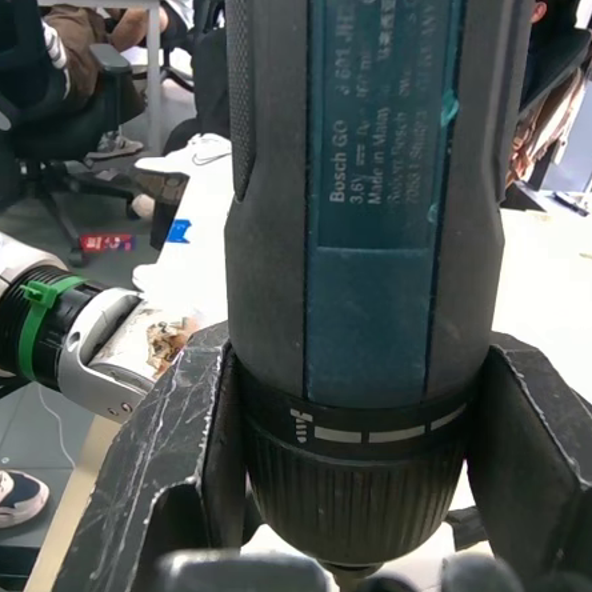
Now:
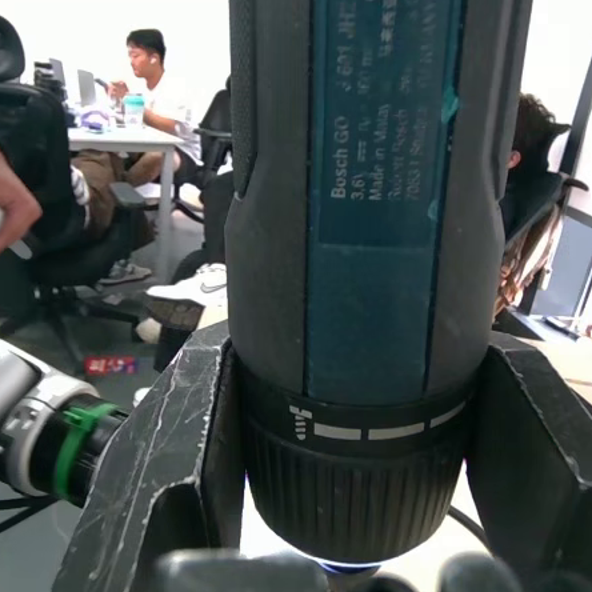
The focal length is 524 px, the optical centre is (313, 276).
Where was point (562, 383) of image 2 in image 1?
on the gripper
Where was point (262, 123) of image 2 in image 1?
on the gripper
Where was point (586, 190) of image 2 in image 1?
out of view
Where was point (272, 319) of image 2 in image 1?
on the gripper
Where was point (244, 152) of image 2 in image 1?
on the gripper
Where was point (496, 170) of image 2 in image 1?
on the gripper
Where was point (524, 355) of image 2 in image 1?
on the gripper
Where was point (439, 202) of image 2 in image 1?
on the gripper
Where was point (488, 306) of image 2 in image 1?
on the gripper
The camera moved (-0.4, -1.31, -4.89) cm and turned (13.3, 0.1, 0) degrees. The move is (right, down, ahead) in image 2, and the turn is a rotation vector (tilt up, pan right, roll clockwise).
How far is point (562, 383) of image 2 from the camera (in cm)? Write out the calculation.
Match in image 1: it moves with the camera, so can't triangulate
Estimated depth ≈ 6.9 cm
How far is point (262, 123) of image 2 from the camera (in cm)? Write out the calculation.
Match in image 1: it moves with the camera, so can't triangulate
Estimated depth ≈ 6.2 cm
